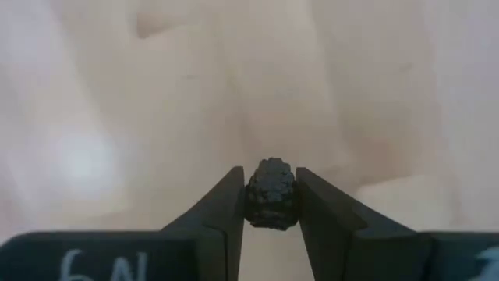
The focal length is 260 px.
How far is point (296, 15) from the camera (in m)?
0.128
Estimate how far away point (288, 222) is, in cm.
9.8
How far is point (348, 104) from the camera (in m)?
0.133
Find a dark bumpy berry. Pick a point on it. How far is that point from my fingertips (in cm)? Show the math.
Where the fingertips would meet: pixel (274, 183), depth: about 10.9 cm
Dark bumpy berry: pixel (270, 187), depth: about 10.0 cm
Ahead = object depth - fingertip depth = 10.0 - 10.9 = -0.9 cm
Right of the fingertips: about -0.2 cm
Down from the fingertips: about 0.0 cm
Straight-line distance = sqrt(ahead^2 + right^2 + down^2) = sqrt((-0.9)^2 + (-0.2)^2 + 0.0^2) = 0.9 cm
